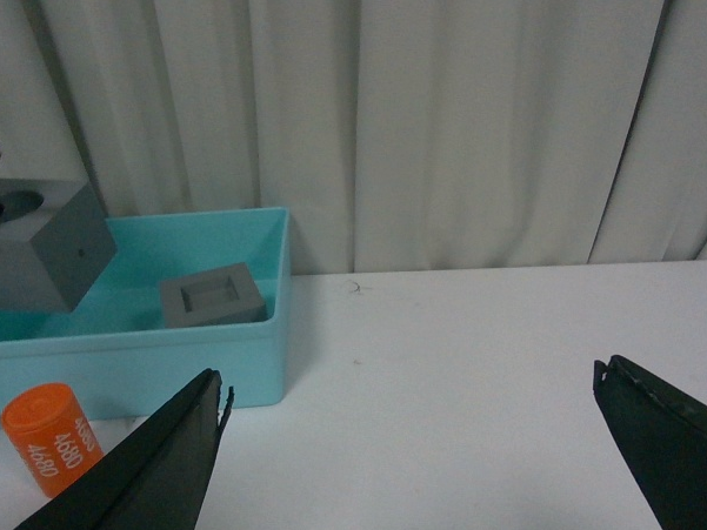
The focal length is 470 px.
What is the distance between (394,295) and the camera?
0.585 metres

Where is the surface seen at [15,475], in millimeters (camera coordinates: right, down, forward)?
(-276, 172, 379)

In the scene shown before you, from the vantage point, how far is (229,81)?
493 mm

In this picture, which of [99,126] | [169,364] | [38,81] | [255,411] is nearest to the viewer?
[169,364]

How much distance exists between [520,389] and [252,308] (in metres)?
0.267

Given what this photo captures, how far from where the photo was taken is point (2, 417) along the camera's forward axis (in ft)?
1.067

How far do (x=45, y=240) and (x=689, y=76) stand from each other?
0.634m

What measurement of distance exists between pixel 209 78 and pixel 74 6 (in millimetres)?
140

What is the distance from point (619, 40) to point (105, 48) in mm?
513

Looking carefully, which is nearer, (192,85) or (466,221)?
(192,85)

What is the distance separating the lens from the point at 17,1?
45.5 cm

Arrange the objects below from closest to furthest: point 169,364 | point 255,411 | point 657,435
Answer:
point 657,435 < point 169,364 < point 255,411

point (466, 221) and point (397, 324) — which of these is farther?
point (466, 221)

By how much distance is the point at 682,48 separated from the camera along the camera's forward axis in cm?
47.2

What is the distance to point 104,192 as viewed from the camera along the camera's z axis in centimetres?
57.3

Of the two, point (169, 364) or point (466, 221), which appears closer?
point (169, 364)

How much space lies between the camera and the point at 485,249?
2.059 ft

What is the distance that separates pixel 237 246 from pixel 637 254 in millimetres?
533

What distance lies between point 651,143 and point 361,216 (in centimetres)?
34.3

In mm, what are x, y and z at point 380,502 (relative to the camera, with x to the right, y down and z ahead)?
(20, 180, 351)

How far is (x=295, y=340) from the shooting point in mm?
516

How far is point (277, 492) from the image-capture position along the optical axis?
35.9 cm

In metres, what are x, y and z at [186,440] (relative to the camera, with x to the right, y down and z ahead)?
(-0.030, 0.031, 0.082)
